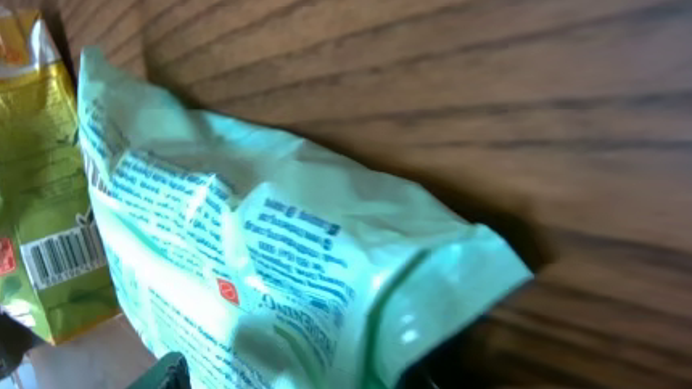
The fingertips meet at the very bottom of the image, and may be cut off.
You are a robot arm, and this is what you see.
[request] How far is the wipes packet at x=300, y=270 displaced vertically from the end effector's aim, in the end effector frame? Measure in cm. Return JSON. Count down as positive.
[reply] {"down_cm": -2.1}
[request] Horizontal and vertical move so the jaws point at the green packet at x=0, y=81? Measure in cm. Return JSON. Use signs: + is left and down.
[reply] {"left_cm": 11.5, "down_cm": -2.6}
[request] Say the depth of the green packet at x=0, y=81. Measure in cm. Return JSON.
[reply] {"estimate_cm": 20.0}
